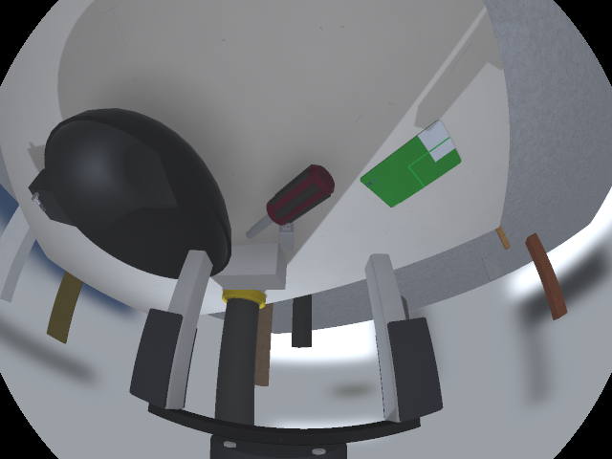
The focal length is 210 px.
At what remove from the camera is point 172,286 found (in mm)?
403

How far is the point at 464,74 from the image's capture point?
8.8 cm

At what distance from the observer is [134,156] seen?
0.454 feet

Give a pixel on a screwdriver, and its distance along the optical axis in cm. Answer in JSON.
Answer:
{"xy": [296, 198], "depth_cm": 15.6}

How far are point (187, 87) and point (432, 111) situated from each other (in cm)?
17.4

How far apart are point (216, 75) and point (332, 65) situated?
74mm

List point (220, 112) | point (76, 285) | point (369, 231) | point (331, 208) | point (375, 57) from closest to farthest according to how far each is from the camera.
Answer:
1. point (375, 57)
2. point (220, 112)
3. point (331, 208)
4. point (369, 231)
5. point (76, 285)

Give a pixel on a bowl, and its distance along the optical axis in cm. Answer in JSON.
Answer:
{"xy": [137, 190], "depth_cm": 17.1}

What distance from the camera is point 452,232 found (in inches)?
9.17

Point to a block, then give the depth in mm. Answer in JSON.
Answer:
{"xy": [254, 268], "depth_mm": 233}

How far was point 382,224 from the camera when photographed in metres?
0.221

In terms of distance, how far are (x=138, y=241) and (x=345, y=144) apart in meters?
0.245

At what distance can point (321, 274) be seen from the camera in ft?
1.053

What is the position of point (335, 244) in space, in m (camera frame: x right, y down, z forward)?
(0.035, 0.018, 0.252)

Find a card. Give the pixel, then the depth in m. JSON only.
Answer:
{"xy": [413, 165], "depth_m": 0.157}

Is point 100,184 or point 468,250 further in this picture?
point 468,250

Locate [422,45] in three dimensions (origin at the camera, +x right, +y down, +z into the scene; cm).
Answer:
(7.2, -11.4, 8.0)

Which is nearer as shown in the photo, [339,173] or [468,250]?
[339,173]

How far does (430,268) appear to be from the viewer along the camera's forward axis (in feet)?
7.371

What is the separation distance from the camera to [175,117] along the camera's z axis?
121mm

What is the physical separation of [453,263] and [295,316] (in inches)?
82.68
